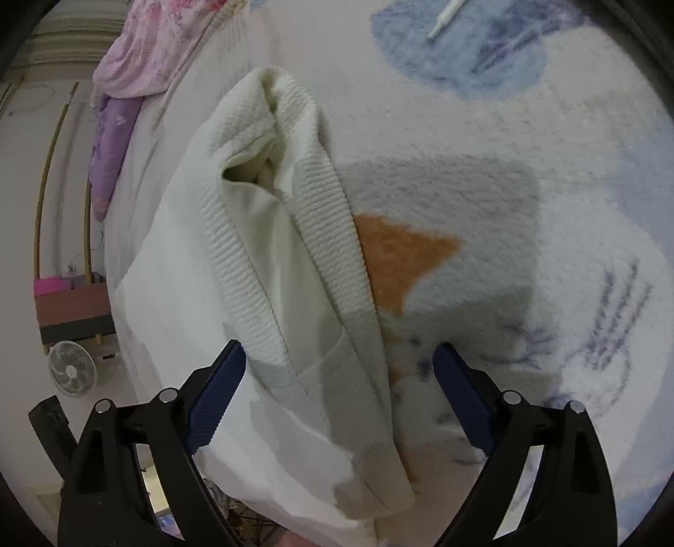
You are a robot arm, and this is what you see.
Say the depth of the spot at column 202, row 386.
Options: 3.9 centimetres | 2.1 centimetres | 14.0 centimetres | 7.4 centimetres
7.4 centimetres
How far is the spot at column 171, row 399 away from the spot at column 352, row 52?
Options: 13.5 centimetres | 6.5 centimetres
13.5 centimetres
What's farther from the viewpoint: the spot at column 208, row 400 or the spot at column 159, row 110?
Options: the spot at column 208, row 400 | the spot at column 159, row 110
the spot at column 159, row 110
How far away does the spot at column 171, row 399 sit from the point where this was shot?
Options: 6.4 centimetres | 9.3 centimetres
6.4 centimetres
